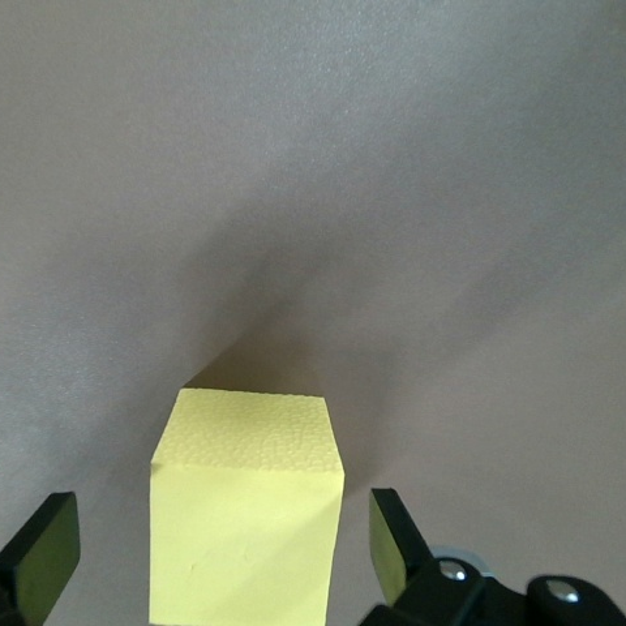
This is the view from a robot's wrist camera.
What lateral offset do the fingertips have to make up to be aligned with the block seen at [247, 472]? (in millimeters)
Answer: right: 8 millimeters
